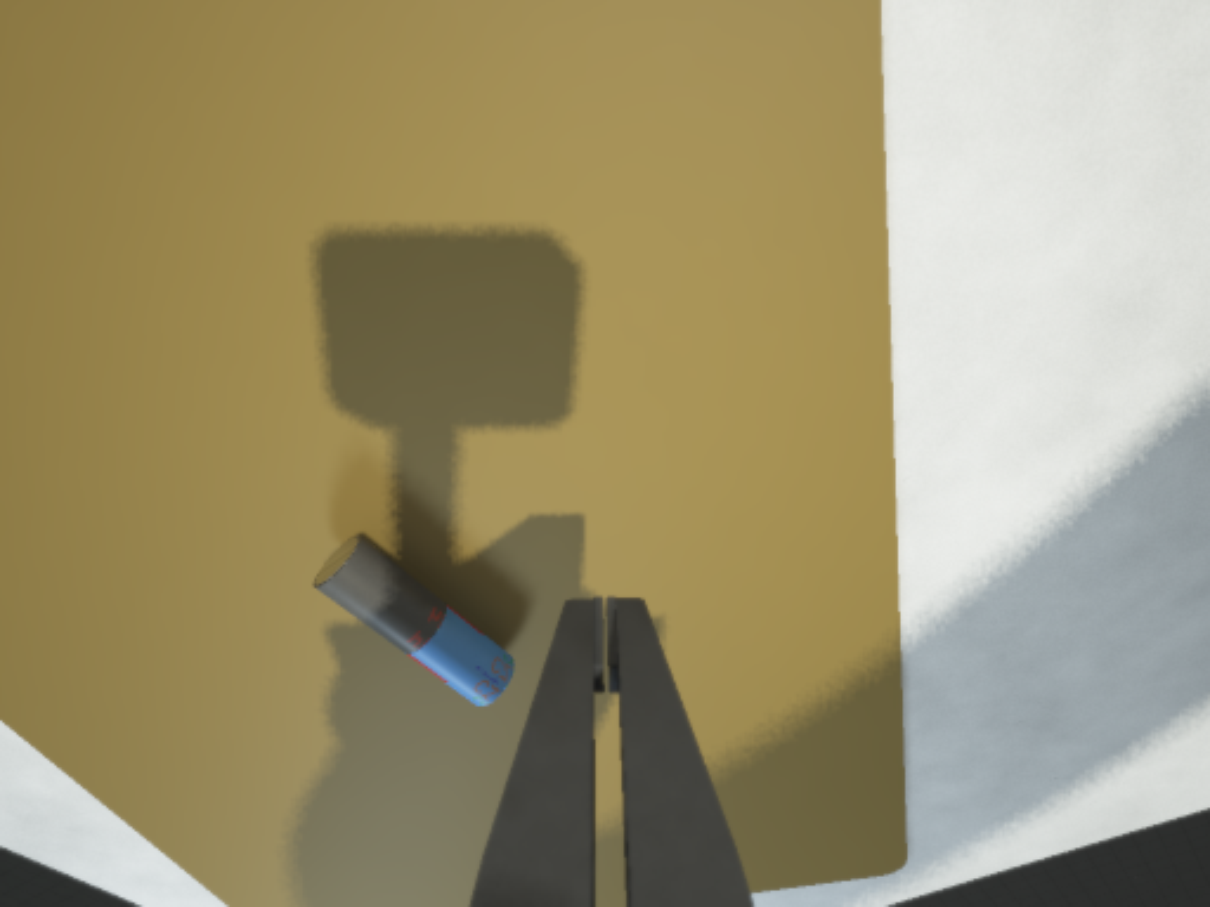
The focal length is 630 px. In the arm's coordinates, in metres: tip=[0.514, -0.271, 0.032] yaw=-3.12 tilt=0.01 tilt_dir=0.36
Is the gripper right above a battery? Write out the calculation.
Battery: at (414, 620)
Spot straight below the gripper: (603, 435)
Error right in the image: about -0.055 m
Error up in the image: about -0.052 m
Image right, in the arm's axes = (cos(yaw), sin(yaw)) = (cos(-3.12), sin(-3.12)) = (-1.000, -0.022)
Image up, in the arm's axes = (-sin(yaw), cos(yaw)) = (0.022, -1.000)
Move = error right * image right + error up * image up = -0.055 * (-1.000, -0.022) + (-0.052) * (0.022, -1.000) = (0.054, 0.053) m
Target = tip + move = (0.514, -0.271) + (0.054, 0.053) = (0.568, -0.218) m
Distance to move = sqrt(0.054^2 + 0.053^2) = 0.076 m
Lined up (within 0.02 m)? 0.076 >= 0.02, so no
